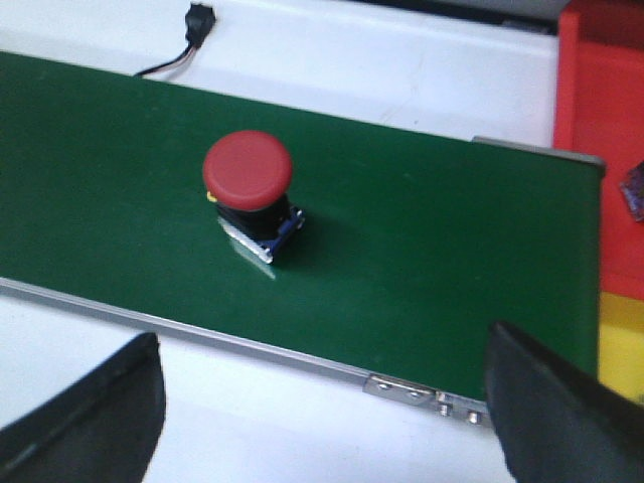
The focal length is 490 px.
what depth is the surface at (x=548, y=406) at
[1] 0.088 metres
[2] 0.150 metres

[1]

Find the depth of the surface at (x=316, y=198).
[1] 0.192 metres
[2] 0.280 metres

[2]

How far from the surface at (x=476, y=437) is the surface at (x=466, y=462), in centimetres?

1.5 centimetres

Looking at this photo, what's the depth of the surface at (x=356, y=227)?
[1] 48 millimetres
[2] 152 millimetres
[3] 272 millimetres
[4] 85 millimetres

[3]

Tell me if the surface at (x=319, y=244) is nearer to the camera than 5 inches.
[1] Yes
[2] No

[2]

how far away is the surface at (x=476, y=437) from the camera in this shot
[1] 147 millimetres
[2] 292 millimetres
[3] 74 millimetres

[2]

